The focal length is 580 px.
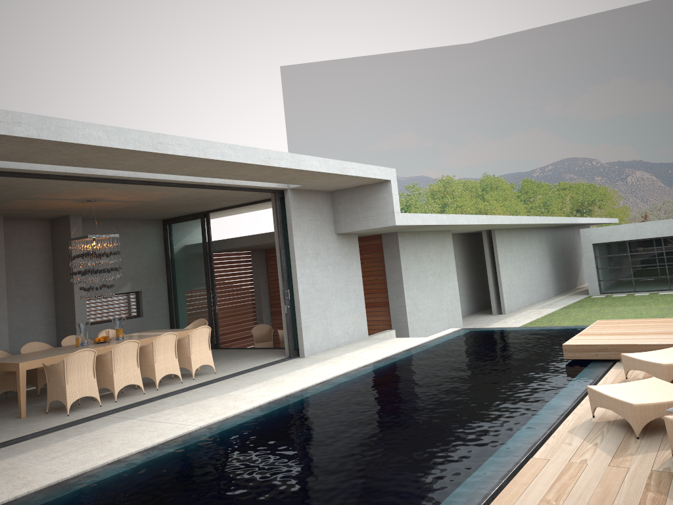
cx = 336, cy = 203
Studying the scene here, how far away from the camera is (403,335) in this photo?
1456 centimetres

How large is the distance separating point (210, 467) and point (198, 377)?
191 inches

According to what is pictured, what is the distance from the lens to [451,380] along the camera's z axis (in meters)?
7.85

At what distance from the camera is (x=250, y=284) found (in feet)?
57.7

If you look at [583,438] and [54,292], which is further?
[54,292]

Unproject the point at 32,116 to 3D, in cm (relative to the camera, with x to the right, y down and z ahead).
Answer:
(-306, -88, 585)

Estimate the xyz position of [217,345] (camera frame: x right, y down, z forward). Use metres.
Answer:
(-2.78, 3.32, 13.59)

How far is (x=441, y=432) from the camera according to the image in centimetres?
562

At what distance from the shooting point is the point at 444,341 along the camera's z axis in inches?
446

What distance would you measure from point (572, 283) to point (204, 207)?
21158 millimetres

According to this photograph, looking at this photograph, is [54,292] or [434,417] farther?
[54,292]

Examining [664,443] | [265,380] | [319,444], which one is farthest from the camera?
[265,380]

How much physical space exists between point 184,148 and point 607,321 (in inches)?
302

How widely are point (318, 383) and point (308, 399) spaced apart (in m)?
0.94

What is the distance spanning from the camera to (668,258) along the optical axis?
74.6 feet

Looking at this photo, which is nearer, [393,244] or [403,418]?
[403,418]

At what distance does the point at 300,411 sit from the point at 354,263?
6069 mm

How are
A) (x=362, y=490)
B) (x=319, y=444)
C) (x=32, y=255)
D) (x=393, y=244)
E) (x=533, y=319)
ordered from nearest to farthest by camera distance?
(x=362, y=490)
(x=319, y=444)
(x=32, y=255)
(x=393, y=244)
(x=533, y=319)

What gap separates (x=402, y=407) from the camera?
671cm

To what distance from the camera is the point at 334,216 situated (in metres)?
12.5

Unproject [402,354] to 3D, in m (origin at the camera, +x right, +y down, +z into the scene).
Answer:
(1.18, 2.69, 10.38)

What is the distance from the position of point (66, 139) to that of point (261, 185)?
488cm

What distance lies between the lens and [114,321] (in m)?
40.2
